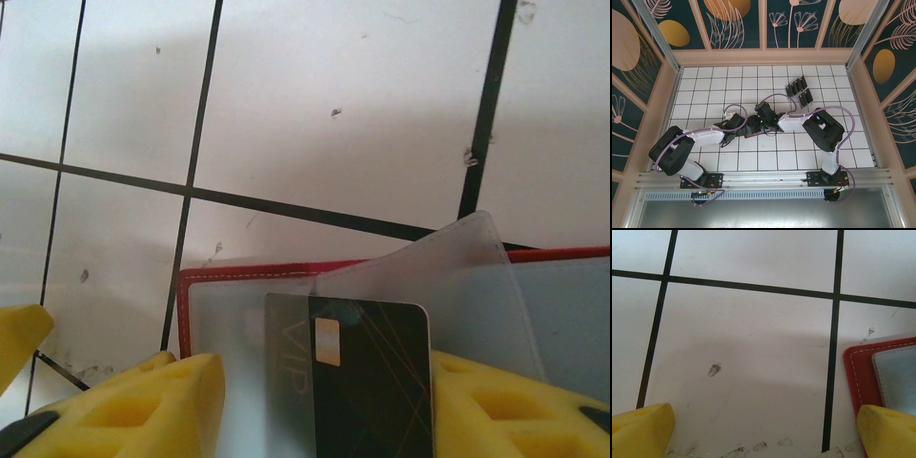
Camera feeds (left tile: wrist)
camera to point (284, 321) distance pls roughly 11.4 centimetres
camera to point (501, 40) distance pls roughly 9.0 centimetres
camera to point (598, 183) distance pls roughly 8.0 centimetres
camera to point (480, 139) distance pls roughly 9.2 centimetres
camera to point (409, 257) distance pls roughly 9.9 centimetres
